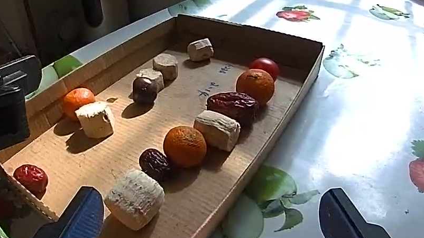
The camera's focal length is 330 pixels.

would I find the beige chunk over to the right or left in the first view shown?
left
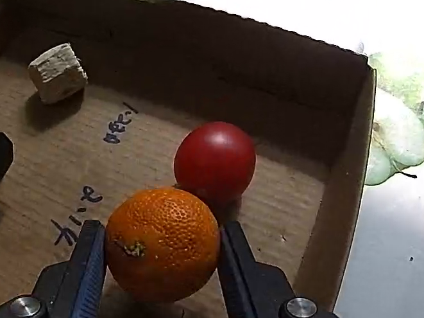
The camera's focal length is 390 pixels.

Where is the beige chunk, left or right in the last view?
left
